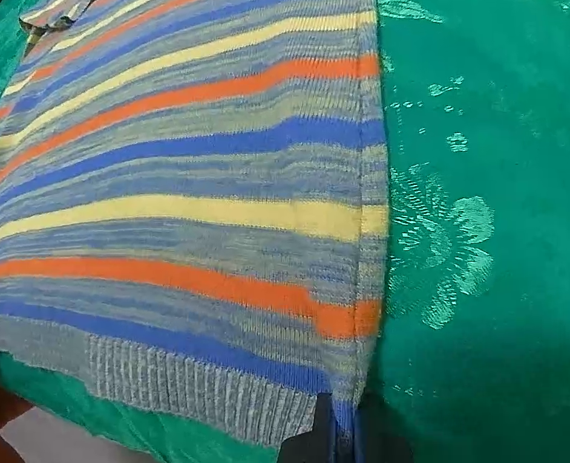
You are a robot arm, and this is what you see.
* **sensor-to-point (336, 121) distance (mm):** 124
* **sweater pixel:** (192, 185)
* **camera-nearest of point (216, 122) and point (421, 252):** point (421, 252)
